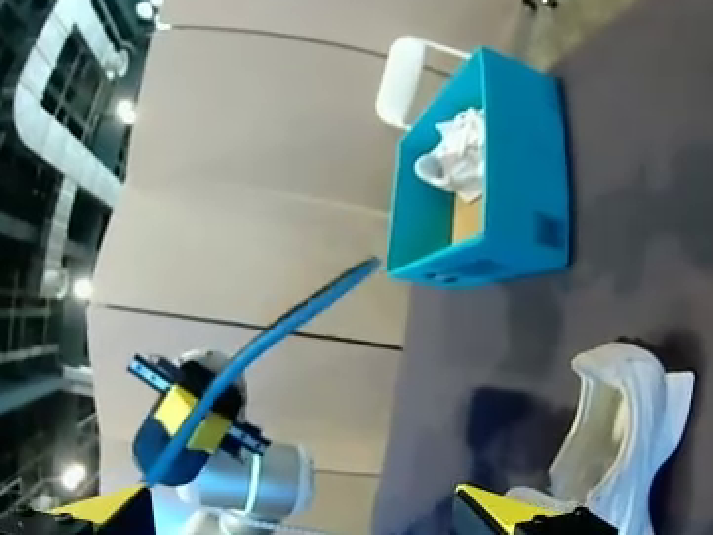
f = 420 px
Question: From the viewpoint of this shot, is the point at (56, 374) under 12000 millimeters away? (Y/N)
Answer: Y.

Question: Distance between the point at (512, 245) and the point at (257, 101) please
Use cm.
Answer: 170.7 centimeters.

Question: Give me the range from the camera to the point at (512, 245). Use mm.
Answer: 477 millimeters.

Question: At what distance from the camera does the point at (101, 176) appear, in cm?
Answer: 556.2 centimeters.

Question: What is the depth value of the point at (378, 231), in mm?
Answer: 2027 millimeters.

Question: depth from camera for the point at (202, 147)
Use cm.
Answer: 184.5 centimeters.

